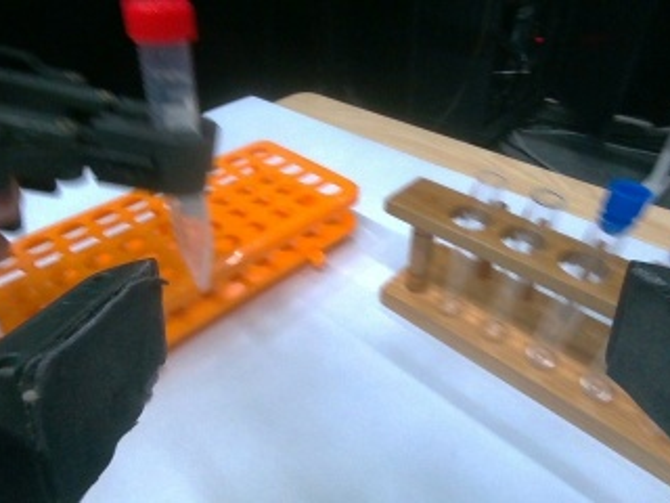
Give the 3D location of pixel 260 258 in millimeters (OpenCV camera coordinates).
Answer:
(-52, 5, 321)

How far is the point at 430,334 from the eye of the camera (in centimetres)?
29.1

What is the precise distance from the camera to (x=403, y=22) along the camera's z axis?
1.44m

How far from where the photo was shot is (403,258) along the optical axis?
0.35 meters

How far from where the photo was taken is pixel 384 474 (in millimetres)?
224

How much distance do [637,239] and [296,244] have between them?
0.27m

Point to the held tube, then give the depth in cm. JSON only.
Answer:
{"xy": [176, 95], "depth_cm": 16.0}

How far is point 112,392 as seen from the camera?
0.236 ft

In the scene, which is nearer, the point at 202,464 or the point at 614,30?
the point at 202,464

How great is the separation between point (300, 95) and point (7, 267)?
482 millimetres

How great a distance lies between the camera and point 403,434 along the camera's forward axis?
240 mm

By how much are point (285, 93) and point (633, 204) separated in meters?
1.54

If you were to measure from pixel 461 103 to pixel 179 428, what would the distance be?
153.9 cm

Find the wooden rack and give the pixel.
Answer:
(511, 304)

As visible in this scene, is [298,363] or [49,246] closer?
[298,363]

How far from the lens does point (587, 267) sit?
0.21m

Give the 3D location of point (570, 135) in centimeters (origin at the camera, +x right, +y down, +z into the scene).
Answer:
(98.0, -48.4, 187.7)

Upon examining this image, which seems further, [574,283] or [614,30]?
[614,30]

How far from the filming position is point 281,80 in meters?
1.57
